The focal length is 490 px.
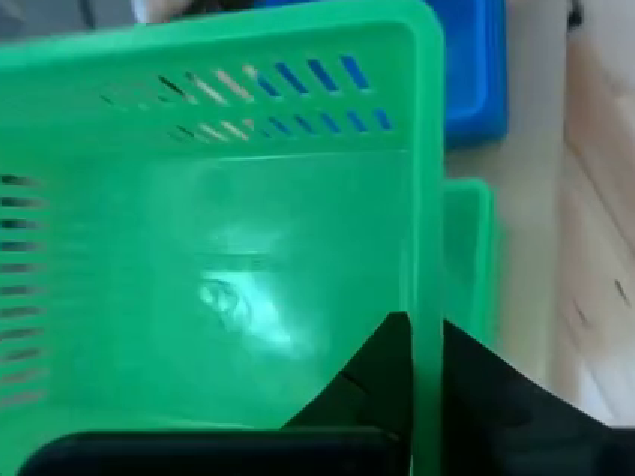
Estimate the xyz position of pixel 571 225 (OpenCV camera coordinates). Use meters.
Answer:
(0.155, -0.007, 0.282)

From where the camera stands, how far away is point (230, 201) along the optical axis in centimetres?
18.8

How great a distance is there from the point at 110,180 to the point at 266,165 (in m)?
0.068

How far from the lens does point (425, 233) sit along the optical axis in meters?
0.084

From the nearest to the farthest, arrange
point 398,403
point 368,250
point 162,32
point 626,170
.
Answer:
point 398,403
point 162,32
point 368,250
point 626,170

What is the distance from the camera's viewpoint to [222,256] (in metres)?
0.188

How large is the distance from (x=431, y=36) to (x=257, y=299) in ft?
0.387

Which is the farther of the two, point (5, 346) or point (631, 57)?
point (631, 57)

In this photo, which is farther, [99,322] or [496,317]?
[496,317]

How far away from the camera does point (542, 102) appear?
0.893 ft

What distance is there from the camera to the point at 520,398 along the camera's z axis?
0.063 meters

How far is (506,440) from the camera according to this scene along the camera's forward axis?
0.176 ft

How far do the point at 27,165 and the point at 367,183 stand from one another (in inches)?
5.23

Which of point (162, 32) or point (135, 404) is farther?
point (135, 404)

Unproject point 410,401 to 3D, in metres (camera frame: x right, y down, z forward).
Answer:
(0.013, 0.023, 0.068)

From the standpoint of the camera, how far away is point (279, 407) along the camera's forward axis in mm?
175

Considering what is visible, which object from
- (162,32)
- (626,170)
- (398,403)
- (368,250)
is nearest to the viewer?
(398,403)

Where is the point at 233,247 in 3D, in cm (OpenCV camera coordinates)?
(-3.1, 0.3, 18.6)

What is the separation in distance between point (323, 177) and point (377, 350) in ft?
0.333

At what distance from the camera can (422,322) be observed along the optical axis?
0.083 metres

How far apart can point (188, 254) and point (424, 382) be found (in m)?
0.132

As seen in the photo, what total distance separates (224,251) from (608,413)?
0.754ft

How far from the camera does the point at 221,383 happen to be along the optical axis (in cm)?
18.4
